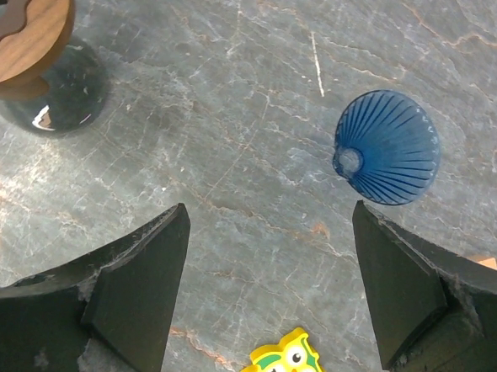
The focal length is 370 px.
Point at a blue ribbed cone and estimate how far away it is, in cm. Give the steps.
Pixel: (387, 156)
Endpoints: (343, 113), (431, 182)
Size in pixels = sqrt((431 - 343)^2 + (182 - 113)^2) = 112 px
Physical size: about 9.3 cm
Distance = focal length * physical size / size in pixels = 370 * 9.3 / 112 = 30.7 cm
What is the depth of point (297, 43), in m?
0.37
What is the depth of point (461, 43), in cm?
41.9
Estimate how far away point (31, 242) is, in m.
0.30
